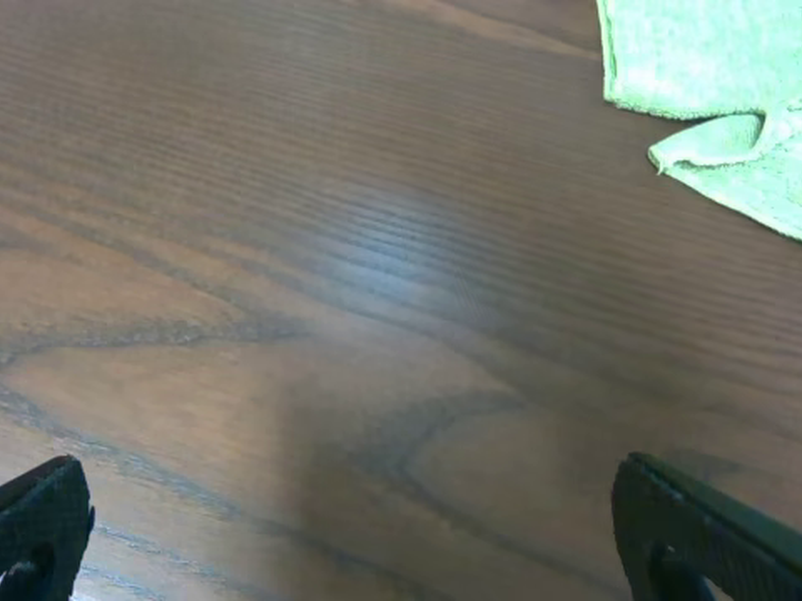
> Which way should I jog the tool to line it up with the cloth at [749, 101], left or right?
right
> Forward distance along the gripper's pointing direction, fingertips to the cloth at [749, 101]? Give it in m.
0.196
